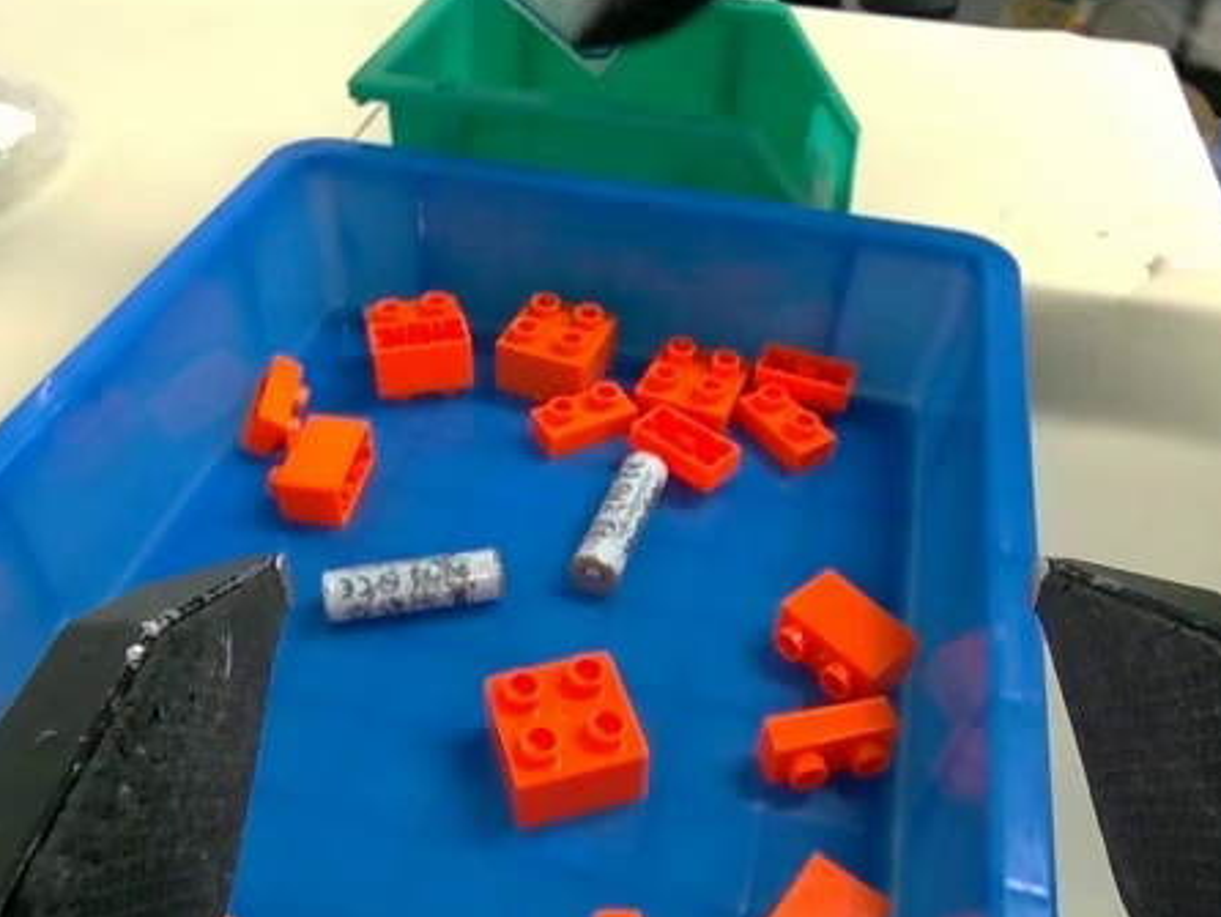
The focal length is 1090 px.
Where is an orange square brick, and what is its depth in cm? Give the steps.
Pixel: (570, 740)
Edges: (551, 664), (588, 812)
Size in the image = sqrt((588 - 551)**2 + (812 - 664)**2) = 153 px
Real size ~ 3.5 cm
Distance = focal length * real size / size in the image = 1090 * 3.5 / 153 = 24.9 cm
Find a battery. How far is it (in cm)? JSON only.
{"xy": [600, 562], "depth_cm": 28.8}
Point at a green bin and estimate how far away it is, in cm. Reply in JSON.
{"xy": [746, 69], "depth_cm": 44.8}
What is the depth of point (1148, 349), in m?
0.404
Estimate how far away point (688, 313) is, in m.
0.360
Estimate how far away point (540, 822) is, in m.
0.243
